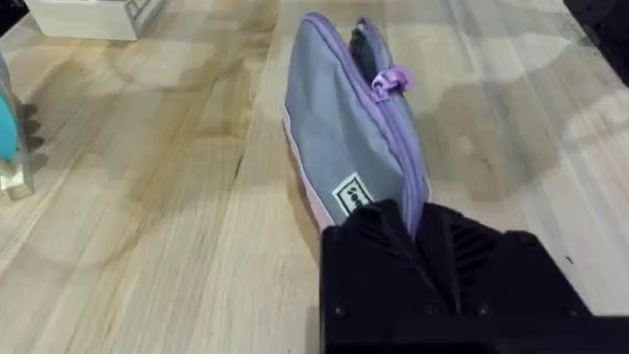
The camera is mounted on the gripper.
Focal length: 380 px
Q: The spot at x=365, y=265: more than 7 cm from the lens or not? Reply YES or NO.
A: YES
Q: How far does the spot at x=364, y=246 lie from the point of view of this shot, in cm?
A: 15.5 cm
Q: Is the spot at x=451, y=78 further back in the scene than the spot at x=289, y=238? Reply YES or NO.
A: YES
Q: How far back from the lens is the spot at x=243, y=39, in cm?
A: 44.2 cm
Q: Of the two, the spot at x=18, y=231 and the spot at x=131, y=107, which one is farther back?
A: the spot at x=131, y=107
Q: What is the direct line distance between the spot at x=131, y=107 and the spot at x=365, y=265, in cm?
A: 30.9 cm
